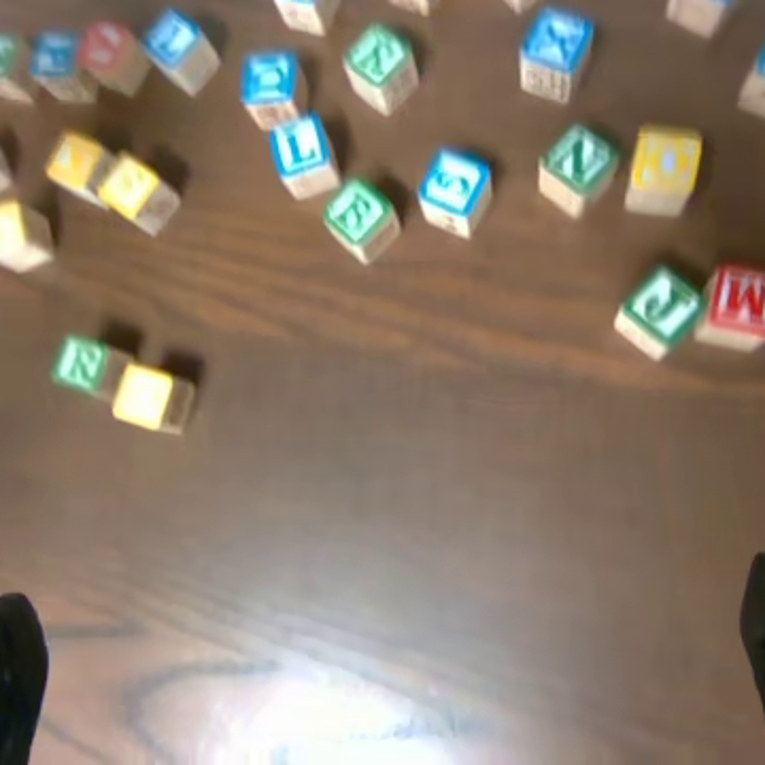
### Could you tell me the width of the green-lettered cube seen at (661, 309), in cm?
approx. 3.8 cm

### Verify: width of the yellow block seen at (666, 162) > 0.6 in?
yep

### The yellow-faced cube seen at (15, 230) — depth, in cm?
approx. 42.3 cm

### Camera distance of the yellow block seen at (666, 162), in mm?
approx. 347 mm

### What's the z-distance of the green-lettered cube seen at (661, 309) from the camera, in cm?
approx. 33.5 cm

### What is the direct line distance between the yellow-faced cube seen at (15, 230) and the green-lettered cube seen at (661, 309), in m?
approx. 0.375 m

